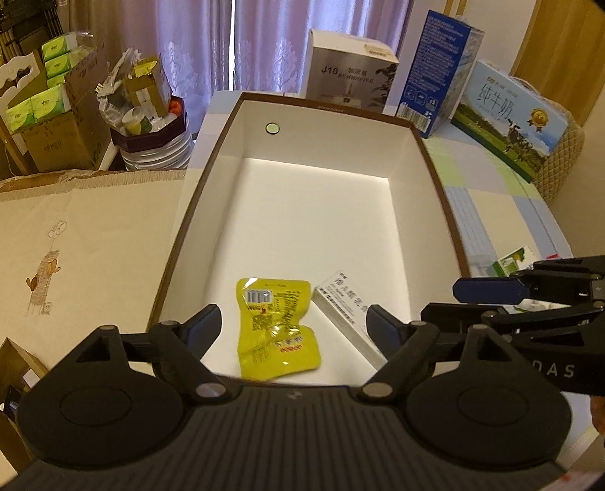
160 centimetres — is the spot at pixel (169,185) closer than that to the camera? Yes
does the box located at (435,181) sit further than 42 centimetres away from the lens No
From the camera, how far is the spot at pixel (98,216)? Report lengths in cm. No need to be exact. 65
